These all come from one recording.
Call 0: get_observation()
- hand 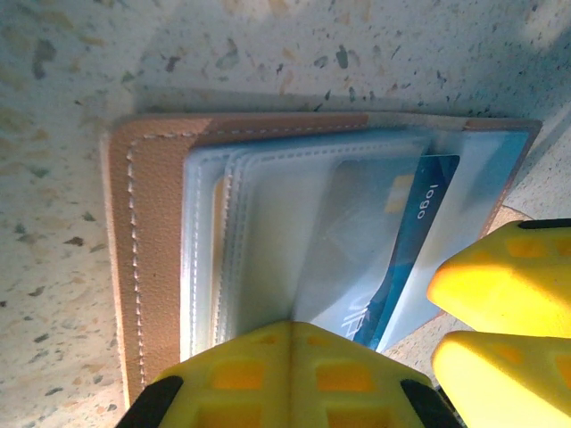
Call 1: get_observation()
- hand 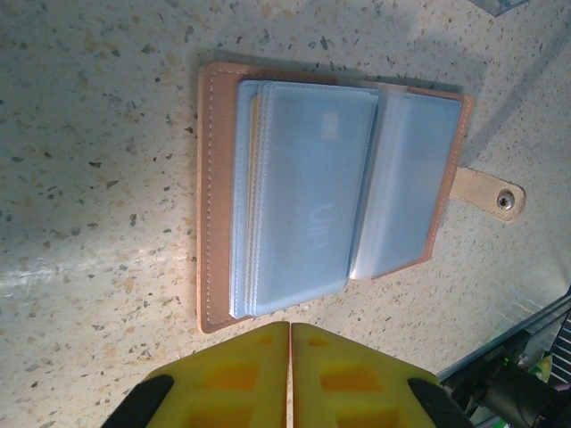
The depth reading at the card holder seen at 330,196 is 14.9 cm.
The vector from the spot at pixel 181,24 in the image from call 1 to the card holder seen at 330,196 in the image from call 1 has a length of 8.4 cm.
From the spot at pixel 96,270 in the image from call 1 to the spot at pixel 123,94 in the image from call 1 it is 5.8 cm.
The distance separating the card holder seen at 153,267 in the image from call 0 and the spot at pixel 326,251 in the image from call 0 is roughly 4.3 cm.
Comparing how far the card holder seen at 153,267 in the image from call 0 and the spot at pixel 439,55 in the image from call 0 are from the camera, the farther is the spot at pixel 439,55 in the image from call 0.
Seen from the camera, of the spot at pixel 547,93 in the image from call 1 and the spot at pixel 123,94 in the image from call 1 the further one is the spot at pixel 547,93 in the image from call 1.
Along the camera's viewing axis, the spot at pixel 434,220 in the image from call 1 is 21.3 cm out.
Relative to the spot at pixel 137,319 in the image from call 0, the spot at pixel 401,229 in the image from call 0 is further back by 3.7 cm.
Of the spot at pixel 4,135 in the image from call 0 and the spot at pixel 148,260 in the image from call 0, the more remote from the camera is the spot at pixel 148,260 in the image from call 0.
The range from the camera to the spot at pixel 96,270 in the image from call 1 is 11.5 cm.
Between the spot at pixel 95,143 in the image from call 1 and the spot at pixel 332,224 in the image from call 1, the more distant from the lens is the spot at pixel 332,224 in the image from call 1.
